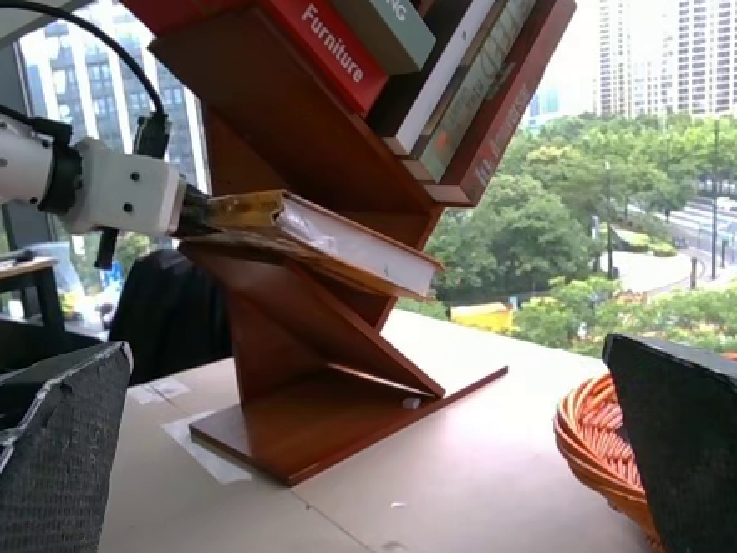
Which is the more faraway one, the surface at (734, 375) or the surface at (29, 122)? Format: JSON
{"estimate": "surface at (29, 122)"}
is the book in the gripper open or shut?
it's shut
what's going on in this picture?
a robot arm is holding a book at a slanted brown bookshelf on a table, with an orange wicker basket to the right and trees and buildings outside the window.
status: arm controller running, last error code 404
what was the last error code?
it was 404
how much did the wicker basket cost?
i can't tell its price from the photo.
